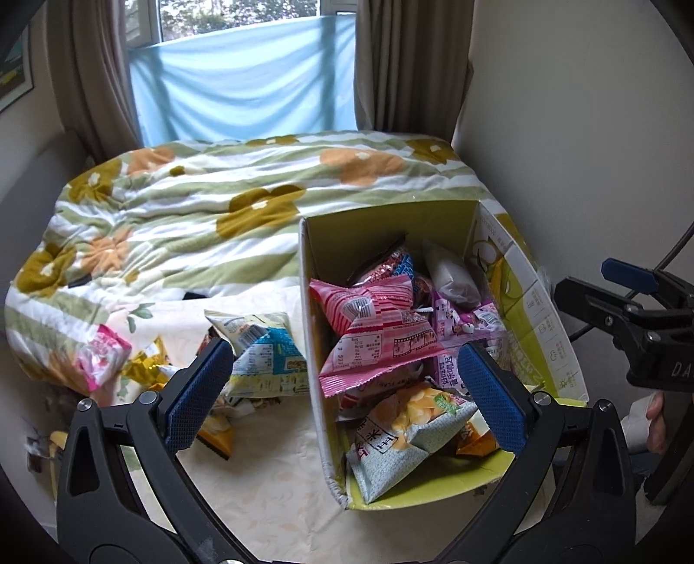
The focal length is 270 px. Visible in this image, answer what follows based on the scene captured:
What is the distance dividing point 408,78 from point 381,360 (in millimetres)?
1297

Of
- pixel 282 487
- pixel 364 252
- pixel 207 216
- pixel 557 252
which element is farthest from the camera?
pixel 207 216

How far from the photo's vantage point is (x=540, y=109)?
2.007 ft

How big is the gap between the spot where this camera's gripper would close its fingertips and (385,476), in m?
0.140

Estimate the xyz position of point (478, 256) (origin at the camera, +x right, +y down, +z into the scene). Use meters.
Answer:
(0.211, -0.018, 0.391)

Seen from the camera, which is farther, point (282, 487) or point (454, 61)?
point (454, 61)

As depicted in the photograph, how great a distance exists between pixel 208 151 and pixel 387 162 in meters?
0.843

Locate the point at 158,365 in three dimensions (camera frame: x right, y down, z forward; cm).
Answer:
(-25.6, 13.3, 28.0)

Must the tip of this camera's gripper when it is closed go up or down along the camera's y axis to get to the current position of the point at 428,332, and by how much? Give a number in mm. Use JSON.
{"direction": "down", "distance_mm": 28}

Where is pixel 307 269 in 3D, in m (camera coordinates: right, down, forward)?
(-0.045, 0.002, 0.307)

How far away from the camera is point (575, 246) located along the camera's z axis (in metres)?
0.603

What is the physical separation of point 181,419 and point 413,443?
189 millimetres

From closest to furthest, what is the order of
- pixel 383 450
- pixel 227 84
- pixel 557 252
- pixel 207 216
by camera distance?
pixel 383 450 < pixel 557 252 < pixel 207 216 < pixel 227 84

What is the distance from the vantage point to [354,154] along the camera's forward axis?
1002 mm

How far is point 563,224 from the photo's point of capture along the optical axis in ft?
2.128

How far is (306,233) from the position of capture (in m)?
0.342

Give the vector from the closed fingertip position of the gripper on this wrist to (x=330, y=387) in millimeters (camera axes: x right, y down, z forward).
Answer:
(-14, 68, 82)

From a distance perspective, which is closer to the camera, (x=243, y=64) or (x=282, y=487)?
(x=282, y=487)

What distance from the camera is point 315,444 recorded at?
0.285 m

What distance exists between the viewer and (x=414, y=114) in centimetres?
124.2

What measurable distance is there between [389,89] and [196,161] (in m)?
0.984

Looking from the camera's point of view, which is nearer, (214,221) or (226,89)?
(214,221)

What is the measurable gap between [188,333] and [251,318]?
6.36 inches

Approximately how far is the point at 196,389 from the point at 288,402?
0.914 ft

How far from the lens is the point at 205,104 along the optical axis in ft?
3.696

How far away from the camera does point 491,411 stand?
81mm

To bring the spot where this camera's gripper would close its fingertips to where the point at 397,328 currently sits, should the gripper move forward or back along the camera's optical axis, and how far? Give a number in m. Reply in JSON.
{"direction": "forward", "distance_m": 0.106}
